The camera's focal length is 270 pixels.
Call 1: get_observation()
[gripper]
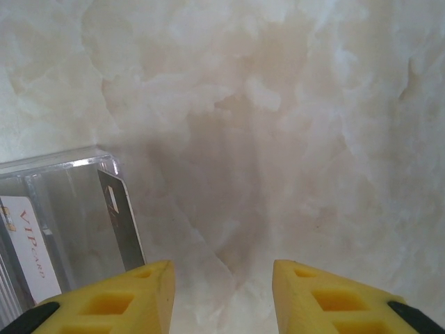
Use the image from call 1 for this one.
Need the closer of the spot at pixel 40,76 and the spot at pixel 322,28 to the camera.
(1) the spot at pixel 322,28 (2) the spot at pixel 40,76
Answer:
2
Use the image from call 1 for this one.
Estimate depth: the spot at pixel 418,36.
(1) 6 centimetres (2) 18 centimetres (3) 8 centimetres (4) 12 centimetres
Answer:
2
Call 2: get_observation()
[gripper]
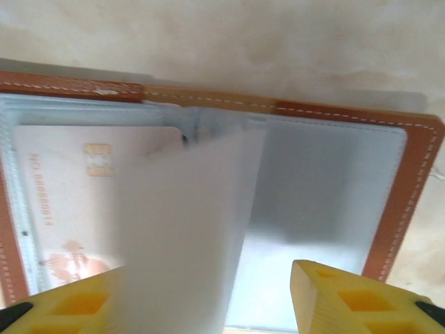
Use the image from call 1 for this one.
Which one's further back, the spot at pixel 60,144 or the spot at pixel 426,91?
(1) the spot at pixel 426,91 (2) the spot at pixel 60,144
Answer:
1
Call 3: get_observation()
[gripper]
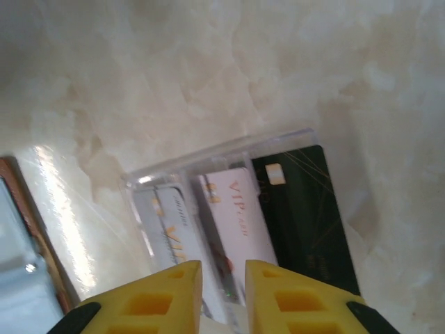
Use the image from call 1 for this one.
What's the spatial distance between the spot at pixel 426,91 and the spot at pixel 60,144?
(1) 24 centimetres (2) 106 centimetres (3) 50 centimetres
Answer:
1
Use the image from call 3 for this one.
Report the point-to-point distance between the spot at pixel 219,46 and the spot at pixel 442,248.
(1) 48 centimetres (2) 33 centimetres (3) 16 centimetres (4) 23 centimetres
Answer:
4
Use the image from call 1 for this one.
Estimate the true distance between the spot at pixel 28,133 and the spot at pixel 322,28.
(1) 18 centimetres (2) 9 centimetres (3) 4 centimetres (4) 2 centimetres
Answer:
1
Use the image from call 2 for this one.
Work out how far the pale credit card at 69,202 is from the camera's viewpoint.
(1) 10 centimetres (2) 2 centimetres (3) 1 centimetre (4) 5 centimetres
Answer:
1
